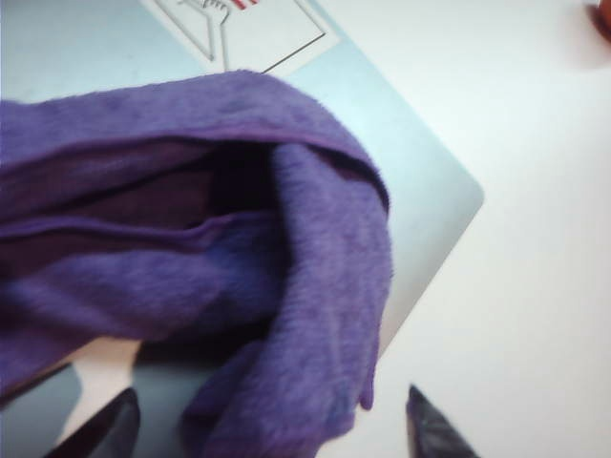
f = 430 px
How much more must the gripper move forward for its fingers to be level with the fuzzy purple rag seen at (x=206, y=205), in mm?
78 mm

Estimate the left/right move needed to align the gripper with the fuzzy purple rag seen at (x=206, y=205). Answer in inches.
1.2 in to the left

